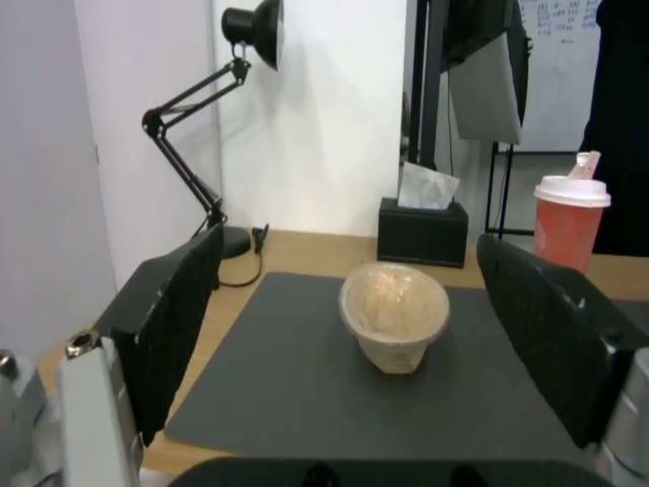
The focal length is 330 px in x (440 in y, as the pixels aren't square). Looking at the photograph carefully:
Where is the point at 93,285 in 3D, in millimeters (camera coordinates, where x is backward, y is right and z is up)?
(-1033, -729, -101)

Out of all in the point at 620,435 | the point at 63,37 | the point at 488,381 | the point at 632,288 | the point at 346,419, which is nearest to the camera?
the point at 620,435

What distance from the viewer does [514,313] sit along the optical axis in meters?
0.111

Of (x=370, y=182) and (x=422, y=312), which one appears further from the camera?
(x=370, y=182)

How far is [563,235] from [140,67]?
1074 millimetres

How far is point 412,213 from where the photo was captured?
29.57 inches

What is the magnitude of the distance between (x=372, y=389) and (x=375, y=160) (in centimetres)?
57.7

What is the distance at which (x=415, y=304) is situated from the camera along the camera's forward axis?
514 millimetres

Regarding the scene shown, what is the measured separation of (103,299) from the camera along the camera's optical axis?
3.527 feet

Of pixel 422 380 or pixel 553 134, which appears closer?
pixel 422 380

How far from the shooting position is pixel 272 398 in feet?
1.343

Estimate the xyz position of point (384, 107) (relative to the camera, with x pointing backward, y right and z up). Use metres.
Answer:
(-0.872, 0.162, 0.269)

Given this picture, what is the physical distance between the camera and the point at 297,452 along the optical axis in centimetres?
34.7

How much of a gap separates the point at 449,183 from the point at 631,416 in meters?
0.731

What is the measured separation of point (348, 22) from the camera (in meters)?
0.848

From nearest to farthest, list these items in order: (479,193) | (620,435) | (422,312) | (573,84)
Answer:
(620,435) → (422,312) → (573,84) → (479,193)

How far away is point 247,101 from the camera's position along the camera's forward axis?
945 millimetres

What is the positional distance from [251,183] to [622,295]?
902 millimetres

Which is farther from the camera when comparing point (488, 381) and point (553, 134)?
point (553, 134)

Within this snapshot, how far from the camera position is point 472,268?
2.450 feet

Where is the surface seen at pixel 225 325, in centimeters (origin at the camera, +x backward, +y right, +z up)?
(-54.4, -16.2, -10.3)

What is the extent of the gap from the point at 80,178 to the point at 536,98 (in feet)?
9.543

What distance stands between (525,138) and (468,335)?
2573 mm
